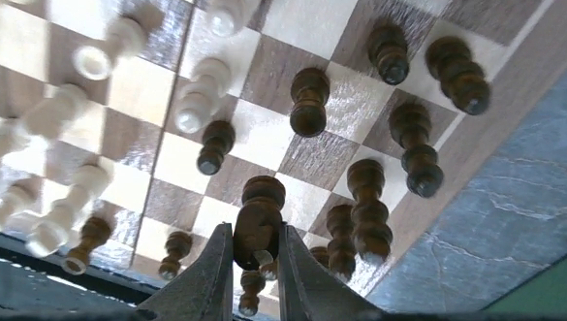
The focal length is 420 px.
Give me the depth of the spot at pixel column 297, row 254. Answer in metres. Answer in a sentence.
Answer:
The z-distance from the camera to the spot at pixel column 297, row 254 is 0.109 metres.
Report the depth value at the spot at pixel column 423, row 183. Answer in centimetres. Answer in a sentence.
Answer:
The camera is separated from the spot at pixel column 423, row 183 by 14.8 centimetres.
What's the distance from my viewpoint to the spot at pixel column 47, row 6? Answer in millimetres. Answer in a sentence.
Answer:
The z-distance from the camera to the spot at pixel column 47, row 6 is 172 millimetres.
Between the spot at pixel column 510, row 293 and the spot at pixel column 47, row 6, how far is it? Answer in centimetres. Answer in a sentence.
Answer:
The estimated distance from the spot at pixel column 510, row 293 to the spot at pixel column 47, row 6 is 30.7 centimetres.
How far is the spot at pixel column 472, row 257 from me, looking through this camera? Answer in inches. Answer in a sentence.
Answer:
Measured from the camera, the spot at pixel column 472, row 257 is 10.3 inches away.
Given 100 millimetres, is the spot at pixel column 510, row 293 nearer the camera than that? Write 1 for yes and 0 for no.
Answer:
0
